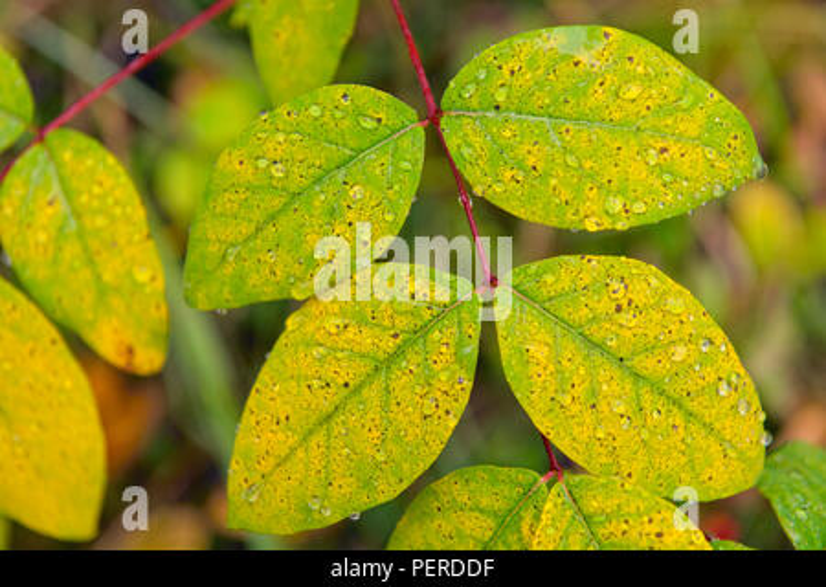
Operator: I'd like to know the width of the green leaf seen at (593,129).
Robot: 37mm.
Operator: How long is the green leaf seen at (593,129)?
Robot: 59mm.
Operator: From where this photo was taken, how far away is the green leaf seen at (593,129)?
Robot: 205mm.
